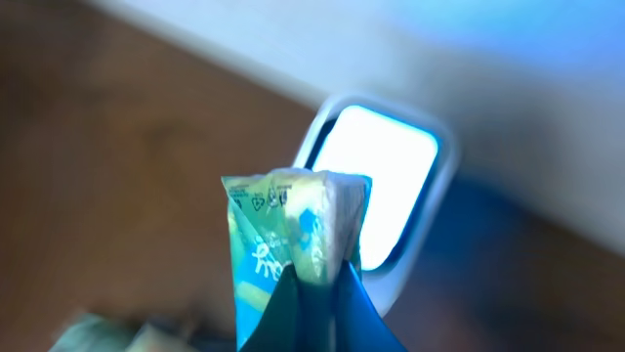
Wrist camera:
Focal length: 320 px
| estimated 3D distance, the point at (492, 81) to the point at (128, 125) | 0.297 m |
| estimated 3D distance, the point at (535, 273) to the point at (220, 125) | 0.283 m |
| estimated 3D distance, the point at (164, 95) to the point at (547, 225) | 0.352 m |
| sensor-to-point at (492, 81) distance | 0.192 m |
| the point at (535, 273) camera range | 0.236 m |
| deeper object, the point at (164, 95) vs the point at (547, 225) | The point at (164, 95) |
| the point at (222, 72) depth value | 0.310 m |
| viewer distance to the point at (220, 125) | 0.289 m |
